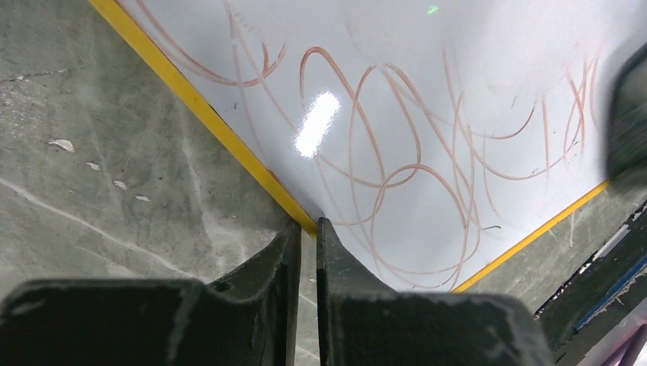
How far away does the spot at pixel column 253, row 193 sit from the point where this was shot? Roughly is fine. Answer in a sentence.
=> The distance from the camera to the spot at pixel column 253, row 193 is 138 mm.
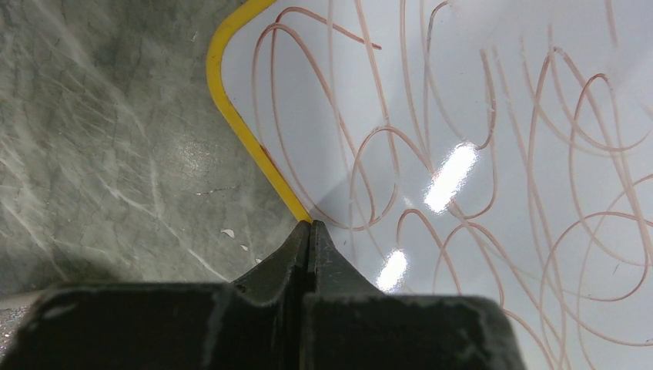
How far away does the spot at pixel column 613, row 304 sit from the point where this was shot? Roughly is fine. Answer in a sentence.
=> The distance from the camera to the spot at pixel column 613, row 304 is 158 mm.
